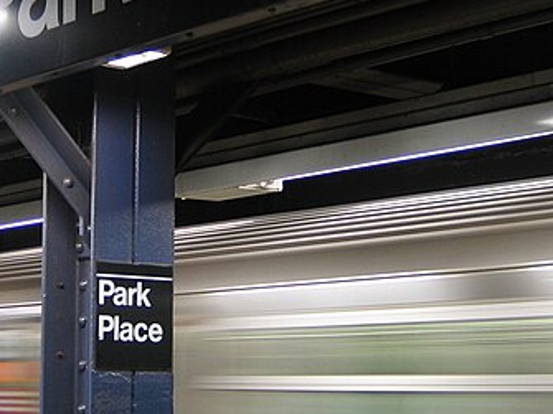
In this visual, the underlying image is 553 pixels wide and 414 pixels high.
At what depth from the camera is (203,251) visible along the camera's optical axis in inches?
236

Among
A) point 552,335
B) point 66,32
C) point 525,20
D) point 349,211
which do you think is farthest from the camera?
point 349,211

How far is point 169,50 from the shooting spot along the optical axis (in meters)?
2.86

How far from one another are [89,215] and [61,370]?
484mm

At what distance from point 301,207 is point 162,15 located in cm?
443

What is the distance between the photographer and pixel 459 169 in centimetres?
662

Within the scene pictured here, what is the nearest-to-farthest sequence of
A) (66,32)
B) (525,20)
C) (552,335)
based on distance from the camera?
(66,32) → (525,20) → (552,335)

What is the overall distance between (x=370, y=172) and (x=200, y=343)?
1.60 meters

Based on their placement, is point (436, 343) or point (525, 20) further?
point (436, 343)

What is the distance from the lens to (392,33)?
149 inches

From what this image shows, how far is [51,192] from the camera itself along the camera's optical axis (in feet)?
11.9

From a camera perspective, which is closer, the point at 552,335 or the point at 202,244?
the point at 552,335

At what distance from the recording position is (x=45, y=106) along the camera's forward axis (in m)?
3.37

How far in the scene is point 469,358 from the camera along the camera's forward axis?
4.87 metres

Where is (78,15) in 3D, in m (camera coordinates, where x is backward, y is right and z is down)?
(-2.93, -0.42, -0.41)

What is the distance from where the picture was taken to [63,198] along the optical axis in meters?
3.60

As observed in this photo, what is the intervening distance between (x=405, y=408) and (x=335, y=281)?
585 mm

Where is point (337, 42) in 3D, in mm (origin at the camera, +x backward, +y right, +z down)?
(-3961, 173, -472)

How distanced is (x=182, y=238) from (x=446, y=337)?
1.60 m

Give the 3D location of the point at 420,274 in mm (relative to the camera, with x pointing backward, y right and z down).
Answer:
(-5075, 518, 246)

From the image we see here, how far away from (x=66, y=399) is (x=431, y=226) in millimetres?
1895

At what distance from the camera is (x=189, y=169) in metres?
5.85
